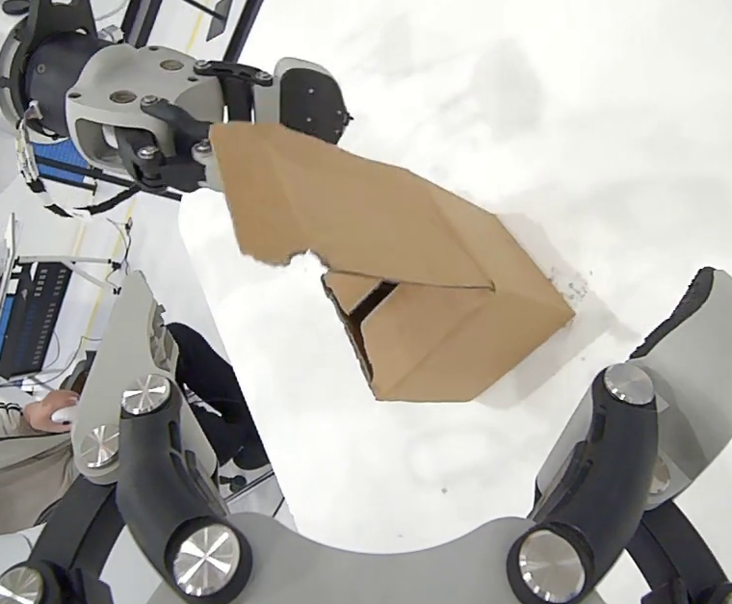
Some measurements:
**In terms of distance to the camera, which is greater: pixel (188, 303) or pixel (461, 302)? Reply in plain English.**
Between pixel (188, 303) and pixel (461, 302), the greater distance from the camera belongs to pixel (188, 303).

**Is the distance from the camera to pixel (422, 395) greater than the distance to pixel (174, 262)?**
no

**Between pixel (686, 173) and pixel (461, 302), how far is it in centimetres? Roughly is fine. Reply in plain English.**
From pixel (461, 302) to pixel (686, 173) it is 12 cm.

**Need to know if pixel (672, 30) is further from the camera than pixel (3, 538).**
no

